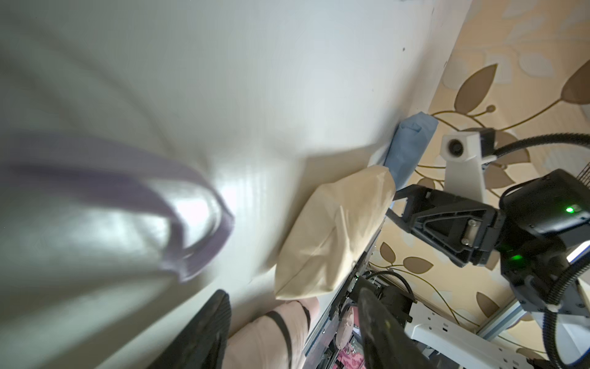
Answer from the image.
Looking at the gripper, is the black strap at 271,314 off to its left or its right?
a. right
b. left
b
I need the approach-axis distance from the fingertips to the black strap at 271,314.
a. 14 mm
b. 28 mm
b
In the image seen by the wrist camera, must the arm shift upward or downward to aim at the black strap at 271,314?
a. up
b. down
b
